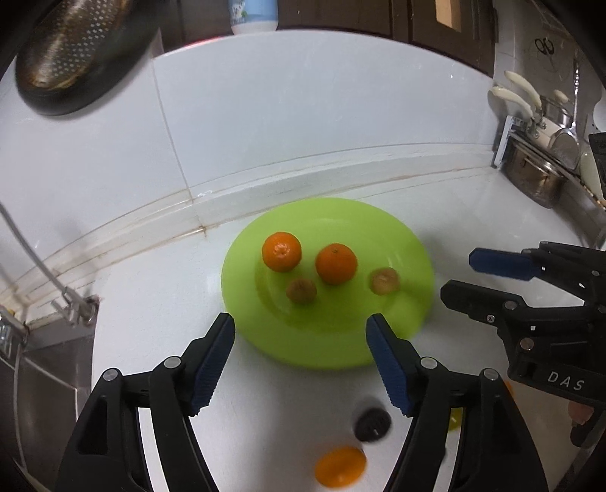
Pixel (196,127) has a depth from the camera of 0.223 m.
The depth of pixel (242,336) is 0.200 m.
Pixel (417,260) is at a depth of 0.226 m.
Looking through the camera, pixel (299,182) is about 0.315 m away.
